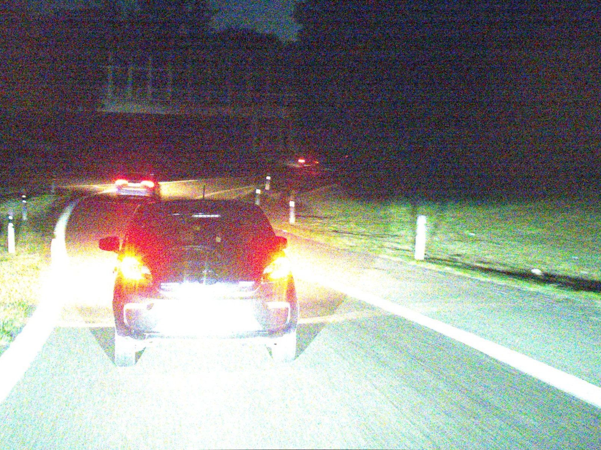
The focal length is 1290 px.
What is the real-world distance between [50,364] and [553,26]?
4096 cm

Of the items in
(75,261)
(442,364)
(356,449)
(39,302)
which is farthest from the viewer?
(75,261)

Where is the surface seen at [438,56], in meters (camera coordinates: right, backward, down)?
(5.38, -50.05, -6.53)

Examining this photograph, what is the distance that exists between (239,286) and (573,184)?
1597 inches

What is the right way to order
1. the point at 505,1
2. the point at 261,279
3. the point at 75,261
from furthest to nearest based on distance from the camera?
the point at 505,1
the point at 75,261
the point at 261,279

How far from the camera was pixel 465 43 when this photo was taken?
47814 mm

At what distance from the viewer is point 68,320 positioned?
1537cm

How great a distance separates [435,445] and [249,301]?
262 centimetres

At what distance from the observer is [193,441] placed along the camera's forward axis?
8121mm

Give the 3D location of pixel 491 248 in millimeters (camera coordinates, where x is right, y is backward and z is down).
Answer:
(5109, -34390, 635)

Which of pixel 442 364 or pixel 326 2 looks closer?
pixel 442 364

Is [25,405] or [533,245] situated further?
[533,245]

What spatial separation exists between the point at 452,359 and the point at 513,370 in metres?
0.93

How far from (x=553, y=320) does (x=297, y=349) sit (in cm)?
627

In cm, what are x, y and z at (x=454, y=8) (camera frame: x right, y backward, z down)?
(679, -5659, -950)

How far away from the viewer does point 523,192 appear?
48.3 meters

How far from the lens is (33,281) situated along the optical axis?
20.6 metres

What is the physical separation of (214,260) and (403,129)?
1590 inches

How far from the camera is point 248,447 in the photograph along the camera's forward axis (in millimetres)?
7744

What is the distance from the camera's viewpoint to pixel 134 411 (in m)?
9.16

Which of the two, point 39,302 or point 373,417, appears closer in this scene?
point 373,417

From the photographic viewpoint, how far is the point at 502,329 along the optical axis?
14572mm

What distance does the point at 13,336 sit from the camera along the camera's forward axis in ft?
43.5
